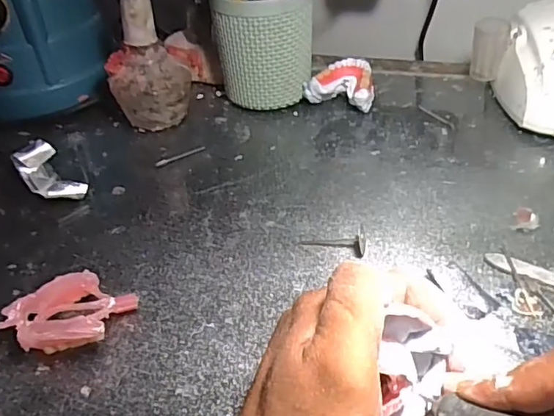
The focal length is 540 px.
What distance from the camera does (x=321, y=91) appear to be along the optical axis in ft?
1.721

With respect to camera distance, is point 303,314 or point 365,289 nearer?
point 365,289

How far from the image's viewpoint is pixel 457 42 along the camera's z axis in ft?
1.960

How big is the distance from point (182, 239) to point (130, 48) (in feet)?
0.649

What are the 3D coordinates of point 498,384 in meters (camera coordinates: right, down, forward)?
(0.083, 0.066, 0.202)

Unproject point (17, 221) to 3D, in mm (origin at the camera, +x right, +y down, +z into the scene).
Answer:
(-197, 10, 414)

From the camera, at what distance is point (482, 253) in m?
0.361

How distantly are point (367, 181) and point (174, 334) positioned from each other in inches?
7.81

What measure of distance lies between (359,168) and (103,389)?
259mm

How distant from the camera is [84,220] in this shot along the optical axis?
0.416 meters

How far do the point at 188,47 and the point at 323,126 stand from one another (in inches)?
7.23

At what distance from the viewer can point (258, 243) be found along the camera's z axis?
1.259 ft

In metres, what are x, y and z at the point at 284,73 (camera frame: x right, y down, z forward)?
(0.007, -0.126, 0.510)

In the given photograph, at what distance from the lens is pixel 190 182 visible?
1.457 feet

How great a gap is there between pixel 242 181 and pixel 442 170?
0.537ft

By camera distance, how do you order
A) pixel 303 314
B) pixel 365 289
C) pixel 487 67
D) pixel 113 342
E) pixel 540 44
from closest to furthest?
pixel 365 289 < pixel 303 314 < pixel 113 342 < pixel 540 44 < pixel 487 67

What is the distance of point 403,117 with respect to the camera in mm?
510

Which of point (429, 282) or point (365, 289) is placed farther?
point (429, 282)

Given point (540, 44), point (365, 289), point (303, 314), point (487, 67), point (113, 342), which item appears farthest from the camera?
point (487, 67)

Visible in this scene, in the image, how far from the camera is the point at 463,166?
44.5cm

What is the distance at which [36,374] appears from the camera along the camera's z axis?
1.014ft

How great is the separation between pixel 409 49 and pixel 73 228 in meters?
0.427

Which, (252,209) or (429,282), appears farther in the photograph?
(252,209)
